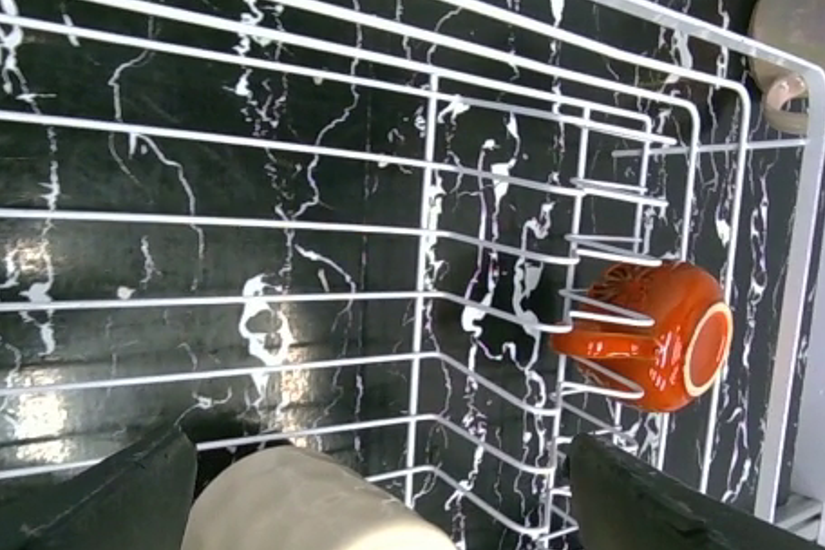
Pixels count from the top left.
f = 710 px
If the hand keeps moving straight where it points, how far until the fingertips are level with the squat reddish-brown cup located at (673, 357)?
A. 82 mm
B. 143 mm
B. 143 mm
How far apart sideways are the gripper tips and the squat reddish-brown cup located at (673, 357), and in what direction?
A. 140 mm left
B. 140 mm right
B. 140 mm right
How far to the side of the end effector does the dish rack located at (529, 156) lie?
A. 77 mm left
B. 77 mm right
B. 77 mm right
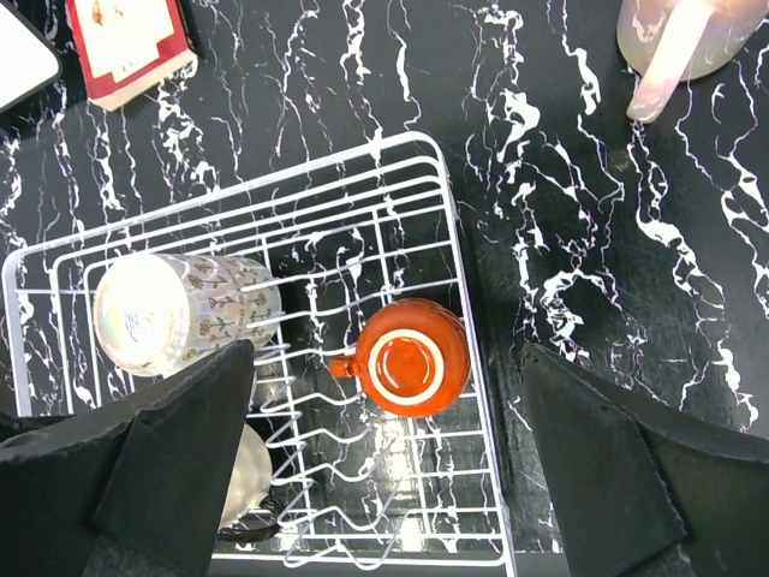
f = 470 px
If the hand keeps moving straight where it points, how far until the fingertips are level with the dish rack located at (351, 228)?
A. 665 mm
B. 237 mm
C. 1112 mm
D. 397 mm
B. 237 mm
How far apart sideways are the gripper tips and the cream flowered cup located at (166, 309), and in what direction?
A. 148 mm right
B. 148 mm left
B. 148 mm left
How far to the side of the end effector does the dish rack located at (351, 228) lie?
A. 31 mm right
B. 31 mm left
B. 31 mm left
